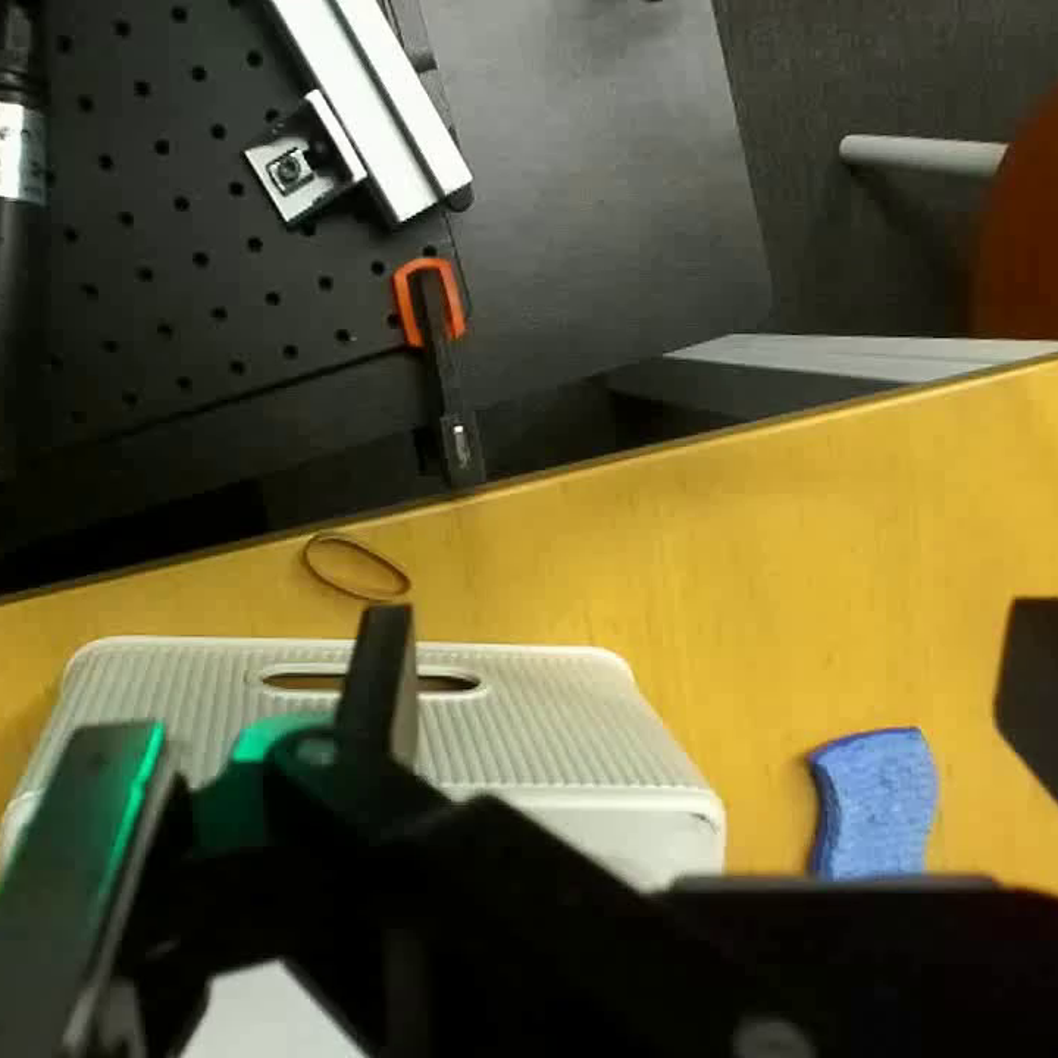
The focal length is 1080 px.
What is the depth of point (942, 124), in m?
1.452
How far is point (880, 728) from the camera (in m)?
0.610
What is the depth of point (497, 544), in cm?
54.8
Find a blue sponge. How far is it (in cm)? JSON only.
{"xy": [875, 800], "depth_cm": 59.9}
